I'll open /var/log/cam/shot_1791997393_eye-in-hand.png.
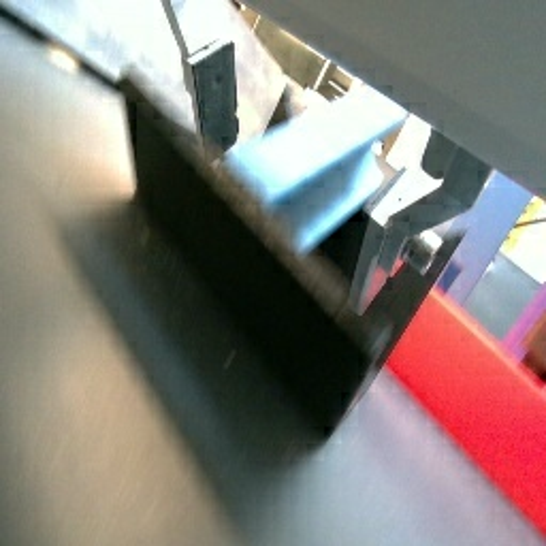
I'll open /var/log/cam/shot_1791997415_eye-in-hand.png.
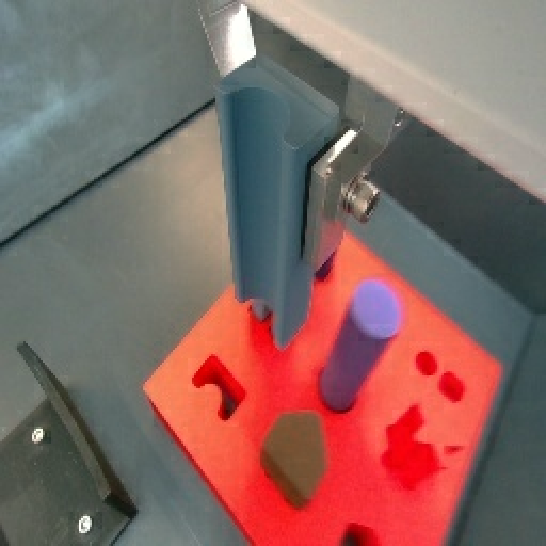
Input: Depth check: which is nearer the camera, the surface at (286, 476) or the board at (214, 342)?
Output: the surface at (286, 476)
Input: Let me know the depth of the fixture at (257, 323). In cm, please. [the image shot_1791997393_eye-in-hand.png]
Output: approx. 12 cm
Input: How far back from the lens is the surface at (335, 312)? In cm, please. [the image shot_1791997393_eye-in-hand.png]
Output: approx. 9 cm
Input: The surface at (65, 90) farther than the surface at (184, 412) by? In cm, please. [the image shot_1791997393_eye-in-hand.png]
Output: approx. 12 cm
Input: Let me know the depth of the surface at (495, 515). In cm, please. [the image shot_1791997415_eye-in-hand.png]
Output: approx. 28 cm
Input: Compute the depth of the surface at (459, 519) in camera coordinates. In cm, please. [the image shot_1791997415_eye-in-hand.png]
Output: approx. 29 cm
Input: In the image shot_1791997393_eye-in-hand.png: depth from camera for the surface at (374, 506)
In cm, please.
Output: approx. 10 cm
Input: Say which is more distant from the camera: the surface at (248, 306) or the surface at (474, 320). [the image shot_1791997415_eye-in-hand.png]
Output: the surface at (474, 320)
